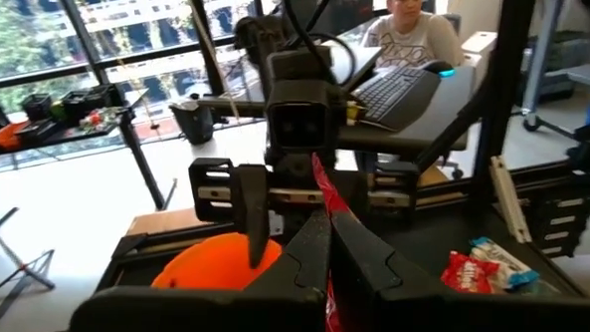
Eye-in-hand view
How far apart, point to point, are the spot at <323, 139> and the spot at <201, 237> in inches? Digits only. 19.5
The spot at <117, 228> or the spot at <323, 139>: which one is nearer the camera? spot at <323, 139>
what depth is the spot at <363, 325> at
Use inches. Digits only. 2.5
Let me know the depth of the spot at <363, 159>. Use inches. Digits only. 34.3
What is the distance between the camera and the spot at <201, 237> in inches? Digits only. 26.2
what depth is the spot at <70, 253> at
Use inches. Digits only. 80.0
Find the distance between the spot at <205, 104> and the camera. Use inches. Digits only. 40.4
Work out how far the spot at <117, 228> is from the spot at <363, 159>. Use inches. Digits only. 78.6
